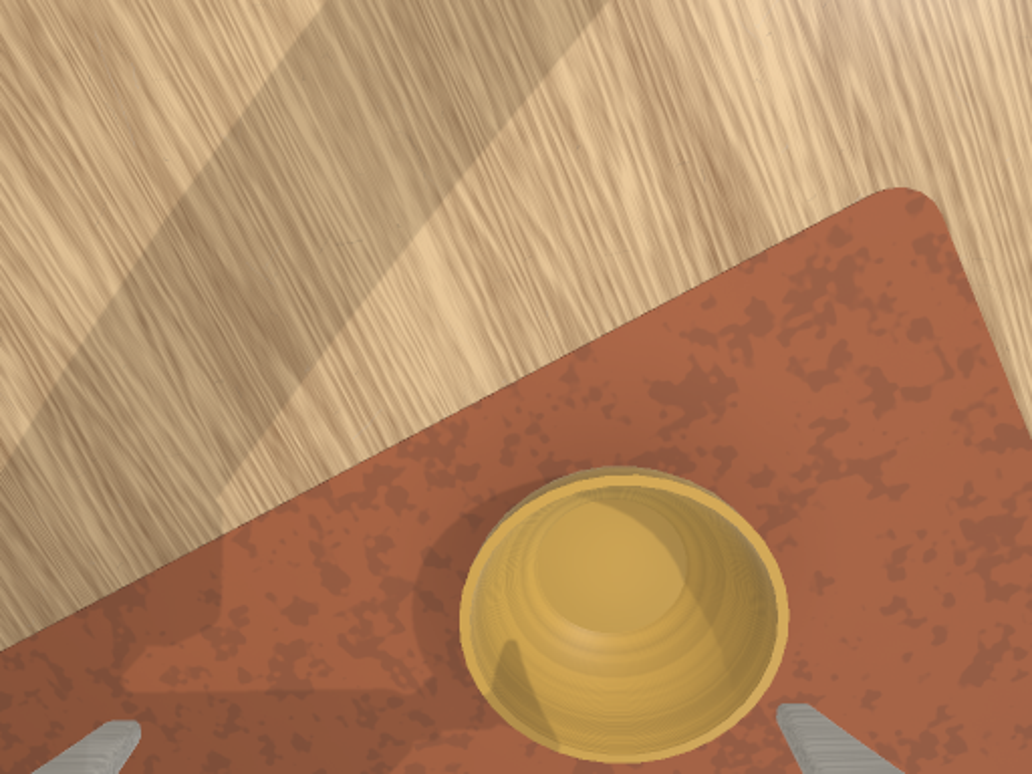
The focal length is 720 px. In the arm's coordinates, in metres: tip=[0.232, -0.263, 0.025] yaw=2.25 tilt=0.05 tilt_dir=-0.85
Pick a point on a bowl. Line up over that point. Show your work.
Bowl: at (623, 615)
Going straight down, the gripper lands at: (500, 467)
Gap right in the image: about 0.040 m
Gap up in the image: about -0.050 m
Image right, in the arm's axes = (cos(yaw), sin(yaw)) = (cos(2.25), sin(2.25)) = (-0.628, 0.778)
Image up, in the arm's axes = (-sin(yaw), cos(yaw)) = (-0.778, -0.628)
Move = gap right * image right + gap up * image up = 0.040 * (-0.628, 0.778) + (-0.050) * (-0.778, -0.628) = (0.014, 0.063) m
New position = tip + move = (0.232, -0.263) + (0.014, 0.063) = (0.246, -0.200) m
Length of the move = sqrt(0.014^2 + 0.063^2) = 0.065 m
Lined up before moving (within 0.02 m)? 0.065 >= 0.02, so no
